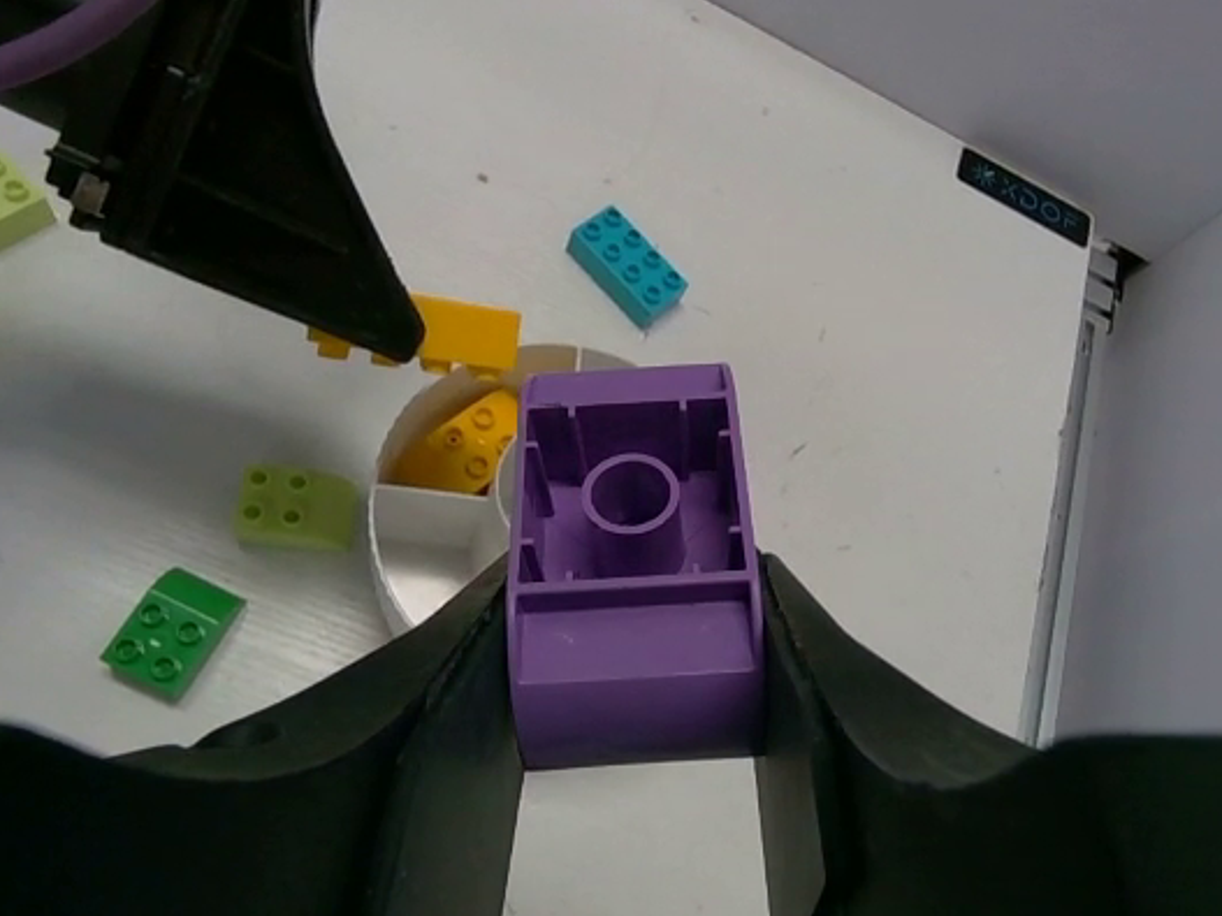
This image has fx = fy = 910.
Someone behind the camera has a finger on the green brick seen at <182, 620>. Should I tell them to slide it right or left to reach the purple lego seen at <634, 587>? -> right
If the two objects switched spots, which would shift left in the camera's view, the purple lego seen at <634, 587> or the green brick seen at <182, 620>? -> the purple lego
